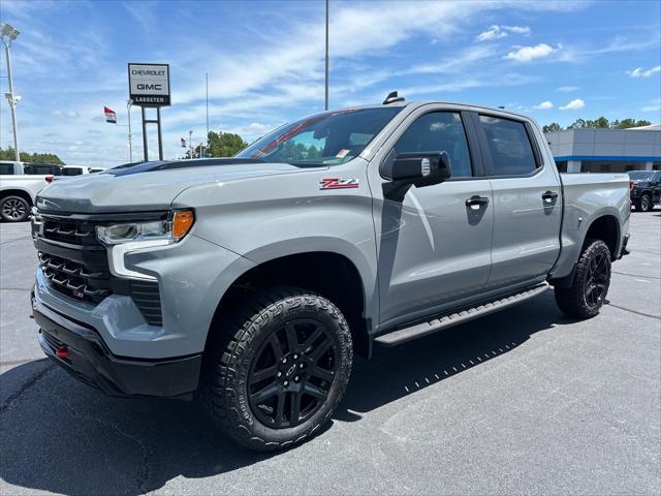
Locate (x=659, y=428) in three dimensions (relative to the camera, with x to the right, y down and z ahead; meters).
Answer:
(2.00, 1.09, 2.94)

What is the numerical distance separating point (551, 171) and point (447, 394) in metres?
2.31

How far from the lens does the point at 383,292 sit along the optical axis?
2979 millimetres

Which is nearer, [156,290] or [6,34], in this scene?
[156,290]

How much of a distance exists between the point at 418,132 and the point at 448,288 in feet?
3.62

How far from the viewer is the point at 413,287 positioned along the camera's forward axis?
315 cm

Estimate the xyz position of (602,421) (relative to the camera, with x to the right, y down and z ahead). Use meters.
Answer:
(1.70, 1.08, 3.03)

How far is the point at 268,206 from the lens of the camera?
2.44 meters

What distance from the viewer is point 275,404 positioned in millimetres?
2635

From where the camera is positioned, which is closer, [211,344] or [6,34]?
[211,344]

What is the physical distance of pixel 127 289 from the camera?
2.16m

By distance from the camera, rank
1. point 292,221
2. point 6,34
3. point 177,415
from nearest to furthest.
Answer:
1. point 292,221
2. point 177,415
3. point 6,34

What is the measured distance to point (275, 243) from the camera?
2.43 m

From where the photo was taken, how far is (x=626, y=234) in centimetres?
539

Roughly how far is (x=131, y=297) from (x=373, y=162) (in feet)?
5.05

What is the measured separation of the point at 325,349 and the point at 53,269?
155cm

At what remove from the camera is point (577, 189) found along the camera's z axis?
4.54 m

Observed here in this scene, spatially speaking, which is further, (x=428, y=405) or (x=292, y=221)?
(x=428, y=405)

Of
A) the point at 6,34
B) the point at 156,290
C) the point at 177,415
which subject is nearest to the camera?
the point at 156,290

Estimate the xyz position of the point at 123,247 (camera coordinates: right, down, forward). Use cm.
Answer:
(-92, 0, 216)

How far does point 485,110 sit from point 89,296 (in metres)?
3.21

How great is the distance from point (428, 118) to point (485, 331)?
2409 mm

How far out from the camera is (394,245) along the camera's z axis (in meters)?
2.97
